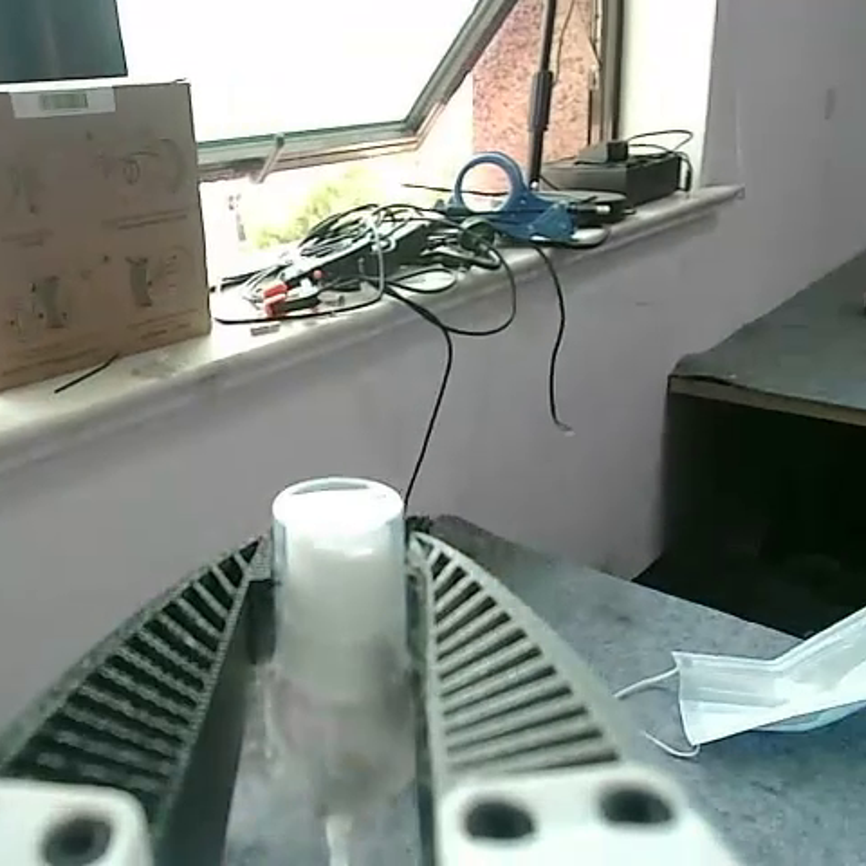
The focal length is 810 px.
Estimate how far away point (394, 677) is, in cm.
12.5
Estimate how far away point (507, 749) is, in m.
0.087
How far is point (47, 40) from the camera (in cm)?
79.9
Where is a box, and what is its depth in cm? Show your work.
Location: (64, 215)
Edges: (48, 83), (71, 371)
Span in pixels = √((71 - 48)² + (371 - 83)²) = 289 px
Physical span ≈ 18.4 cm
Distance = focal length × physical span / span in pixels = 810 × 18.4 / 289 = 51.6 cm
